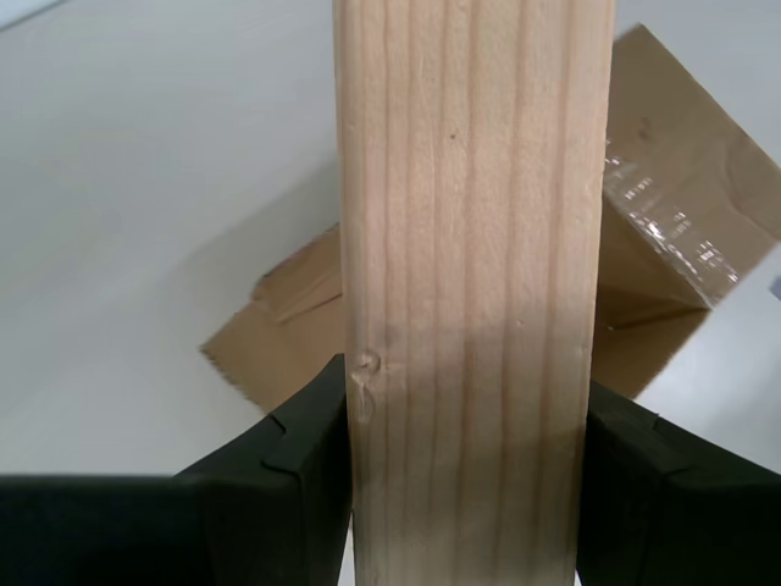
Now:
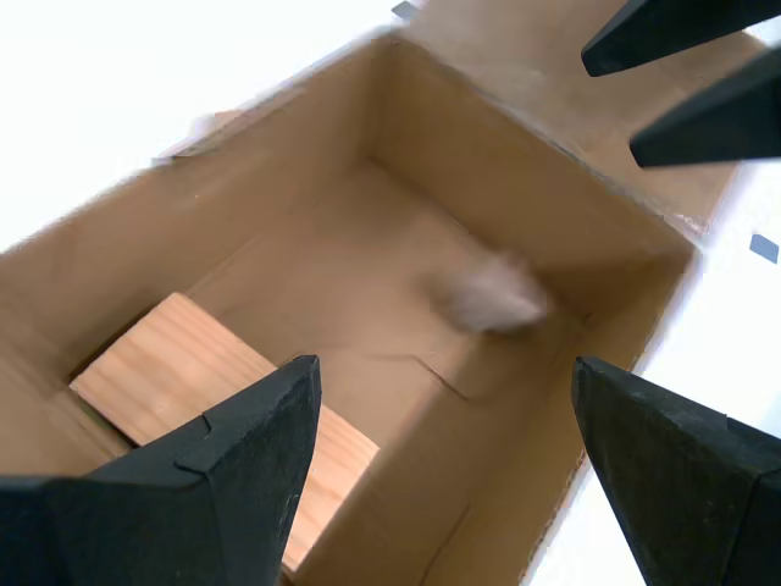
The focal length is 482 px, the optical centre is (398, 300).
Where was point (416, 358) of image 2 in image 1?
hidden
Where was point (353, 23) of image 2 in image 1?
hidden
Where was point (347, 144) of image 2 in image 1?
hidden
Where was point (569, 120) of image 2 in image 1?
[642, 204]
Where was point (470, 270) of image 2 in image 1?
hidden
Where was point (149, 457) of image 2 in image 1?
on the gripper
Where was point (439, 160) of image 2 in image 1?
hidden
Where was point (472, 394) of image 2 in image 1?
hidden
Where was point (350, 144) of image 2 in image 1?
hidden
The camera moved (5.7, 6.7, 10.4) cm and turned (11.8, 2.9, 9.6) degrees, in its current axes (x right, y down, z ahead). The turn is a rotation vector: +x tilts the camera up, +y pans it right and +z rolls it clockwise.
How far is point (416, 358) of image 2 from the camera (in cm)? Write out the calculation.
In image 1: hidden, so can't triangulate
Depth ≈ 29.0 cm
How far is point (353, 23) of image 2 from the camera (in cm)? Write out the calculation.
In image 1: hidden, so can't triangulate
Depth ≈ 41.7 cm
